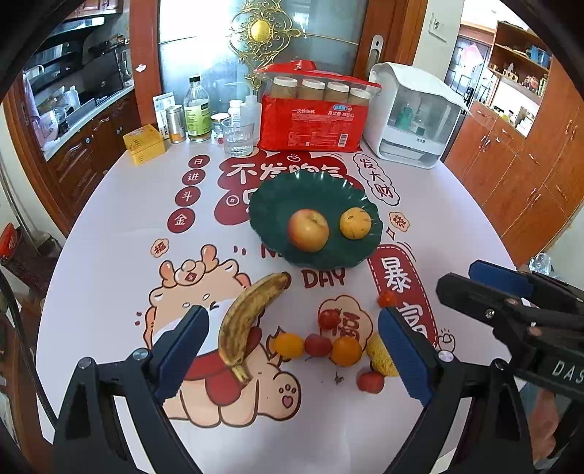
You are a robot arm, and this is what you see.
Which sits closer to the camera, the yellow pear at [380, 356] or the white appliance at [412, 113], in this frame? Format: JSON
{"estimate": "yellow pear"}
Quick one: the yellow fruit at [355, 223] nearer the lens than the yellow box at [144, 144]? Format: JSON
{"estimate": true}
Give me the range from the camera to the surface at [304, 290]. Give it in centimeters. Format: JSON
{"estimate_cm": 32.1}
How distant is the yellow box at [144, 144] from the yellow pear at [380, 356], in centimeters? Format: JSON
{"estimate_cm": 67.2}
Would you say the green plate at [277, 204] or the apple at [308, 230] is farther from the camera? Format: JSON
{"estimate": "green plate"}
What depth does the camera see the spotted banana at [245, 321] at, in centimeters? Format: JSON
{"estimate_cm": 25.4}
